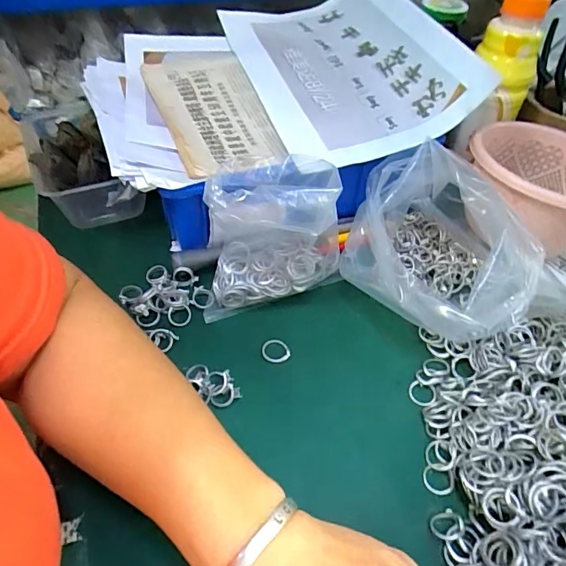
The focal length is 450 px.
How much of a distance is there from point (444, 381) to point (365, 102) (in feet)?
0.982

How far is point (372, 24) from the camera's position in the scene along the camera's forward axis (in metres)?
0.689

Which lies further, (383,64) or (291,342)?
(383,64)

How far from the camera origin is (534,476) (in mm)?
270

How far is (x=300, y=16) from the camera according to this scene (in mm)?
612

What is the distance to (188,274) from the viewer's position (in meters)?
0.409

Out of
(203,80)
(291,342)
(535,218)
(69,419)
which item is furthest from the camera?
(203,80)

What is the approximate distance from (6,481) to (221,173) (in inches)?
10.67

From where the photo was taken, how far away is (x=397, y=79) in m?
0.477

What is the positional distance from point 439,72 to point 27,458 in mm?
456

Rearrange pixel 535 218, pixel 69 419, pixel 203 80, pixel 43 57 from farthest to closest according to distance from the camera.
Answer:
1. pixel 43 57
2. pixel 203 80
3. pixel 535 218
4. pixel 69 419

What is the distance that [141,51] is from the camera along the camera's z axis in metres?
0.514

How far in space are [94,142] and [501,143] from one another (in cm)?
41.9

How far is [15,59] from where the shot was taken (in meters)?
1.833

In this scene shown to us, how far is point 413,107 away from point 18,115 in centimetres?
189.9

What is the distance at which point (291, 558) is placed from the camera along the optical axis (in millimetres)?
198

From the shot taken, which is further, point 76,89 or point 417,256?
point 76,89

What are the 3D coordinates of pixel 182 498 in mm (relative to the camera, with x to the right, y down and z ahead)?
(-47, 100, 209)

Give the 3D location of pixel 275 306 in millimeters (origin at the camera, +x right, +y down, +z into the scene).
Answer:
(-6, 21, 401)

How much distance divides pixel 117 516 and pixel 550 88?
0.586 meters

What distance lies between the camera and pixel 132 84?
49.5cm

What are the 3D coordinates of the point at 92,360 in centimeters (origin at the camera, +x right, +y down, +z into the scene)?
(-10.5, 4.2, 24.7)

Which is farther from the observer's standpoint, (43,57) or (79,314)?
(43,57)
